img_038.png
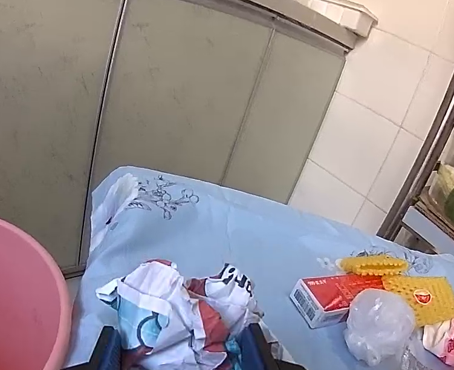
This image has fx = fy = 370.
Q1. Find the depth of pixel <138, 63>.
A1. 66.9 centimeters.

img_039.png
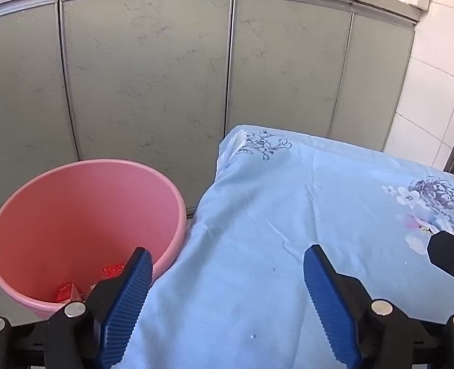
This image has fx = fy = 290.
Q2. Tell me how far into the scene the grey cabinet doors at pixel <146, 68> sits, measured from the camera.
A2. 61.0 centimeters.

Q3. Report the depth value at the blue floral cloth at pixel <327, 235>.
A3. 29.3 centimeters.

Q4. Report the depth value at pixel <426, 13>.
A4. 76.4 centimeters.

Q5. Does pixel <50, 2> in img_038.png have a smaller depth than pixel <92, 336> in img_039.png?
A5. No.

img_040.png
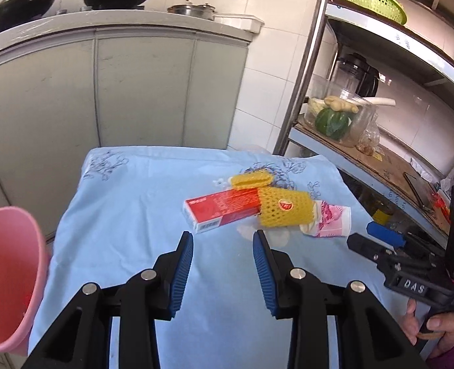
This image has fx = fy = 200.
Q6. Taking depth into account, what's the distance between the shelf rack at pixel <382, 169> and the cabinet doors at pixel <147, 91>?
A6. 79.2 centimeters.

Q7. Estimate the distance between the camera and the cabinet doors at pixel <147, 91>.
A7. 62.2 centimeters.

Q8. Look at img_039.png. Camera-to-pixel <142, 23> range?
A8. 54.5 centimeters.

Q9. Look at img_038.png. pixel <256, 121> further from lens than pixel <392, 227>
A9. Yes.

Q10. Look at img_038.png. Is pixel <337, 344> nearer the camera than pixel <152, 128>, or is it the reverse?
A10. Pixel <337, 344>.

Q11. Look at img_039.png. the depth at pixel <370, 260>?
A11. 26.6 centimeters.

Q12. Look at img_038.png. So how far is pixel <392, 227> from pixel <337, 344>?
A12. 43.7 centimeters.

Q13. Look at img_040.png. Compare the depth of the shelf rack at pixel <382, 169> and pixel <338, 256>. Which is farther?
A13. The shelf rack at pixel <382, 169>.

